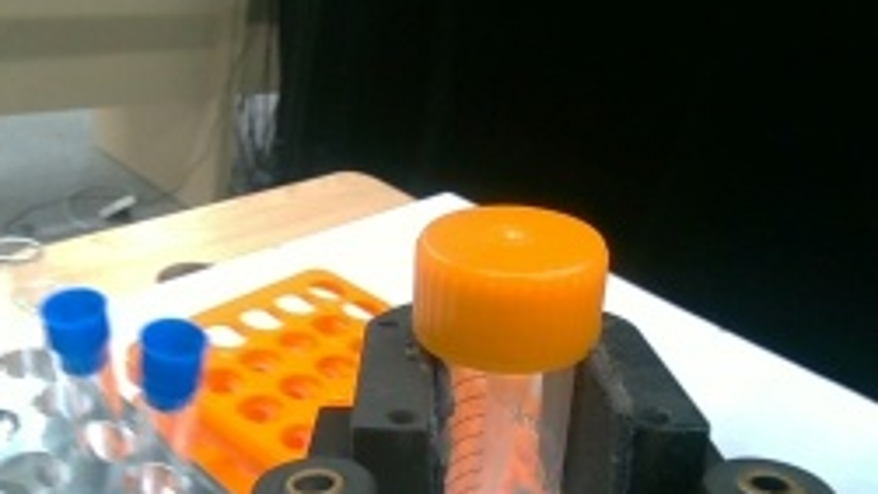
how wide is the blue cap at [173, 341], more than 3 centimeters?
No
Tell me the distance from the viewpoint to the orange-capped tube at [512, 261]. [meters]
0.079 meters
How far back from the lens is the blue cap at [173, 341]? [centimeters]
18.2 centimeters
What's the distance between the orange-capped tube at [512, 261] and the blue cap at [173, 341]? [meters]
0.123 meters
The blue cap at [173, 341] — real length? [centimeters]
2.2 centimeters
